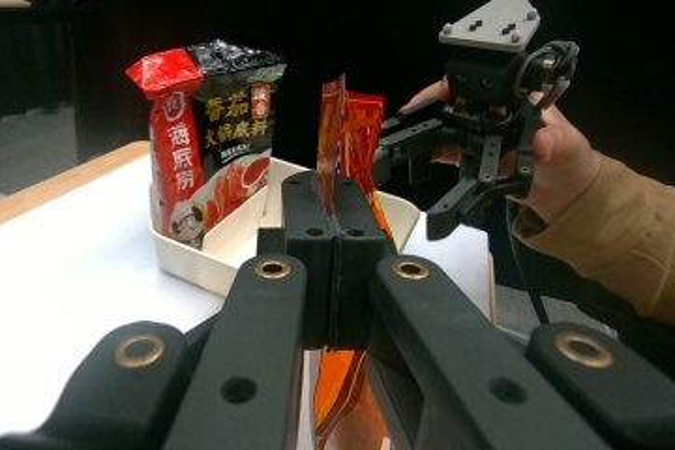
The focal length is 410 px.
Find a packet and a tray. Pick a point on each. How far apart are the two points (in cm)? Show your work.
Packet: at (207, 81), depth ≈ 32.7 cm
Tray: at (207, 267), depth ≈ 36.1 cm
Offset in the image plane ≈ 15.3 cm
Depth offset = 36.1 − 32.7 = 3.4 cm
Straight-line distance = √(offset in the image plane² + depth offset²) = √(15.3² + 3.4²) = 15.7 cm
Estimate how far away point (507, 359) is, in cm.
5.4
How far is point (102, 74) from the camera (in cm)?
137.3
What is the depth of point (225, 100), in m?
0.370
